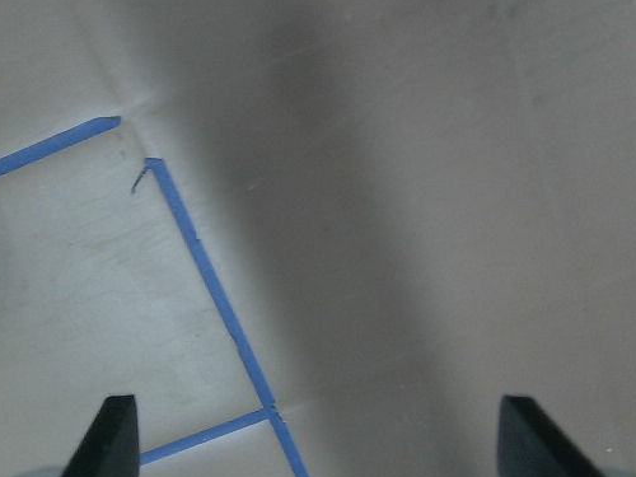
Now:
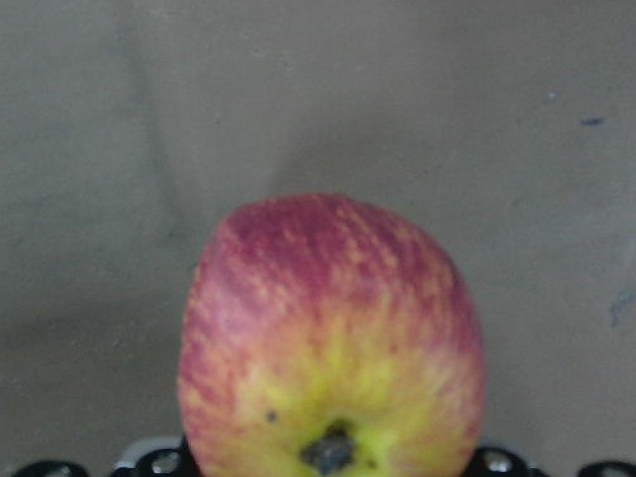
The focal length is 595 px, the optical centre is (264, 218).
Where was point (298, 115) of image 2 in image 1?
out of view
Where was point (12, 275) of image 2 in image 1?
out of view
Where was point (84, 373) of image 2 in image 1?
out of view
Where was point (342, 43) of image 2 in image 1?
out of view
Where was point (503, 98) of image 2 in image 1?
out of view
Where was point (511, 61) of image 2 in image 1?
out of view
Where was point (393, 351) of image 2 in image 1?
out of view
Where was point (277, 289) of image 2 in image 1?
out of view
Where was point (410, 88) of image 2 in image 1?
out of view
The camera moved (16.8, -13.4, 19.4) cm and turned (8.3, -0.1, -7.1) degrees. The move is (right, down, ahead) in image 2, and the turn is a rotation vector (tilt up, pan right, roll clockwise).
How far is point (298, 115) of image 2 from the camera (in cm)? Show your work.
In image 1: out of view, so can't triangulate
Depth by eye: about 16.4 cm
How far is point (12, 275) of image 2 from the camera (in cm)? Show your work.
In image 1: out of view, so can't triangulate
Depth by eye: about 17.1 cm
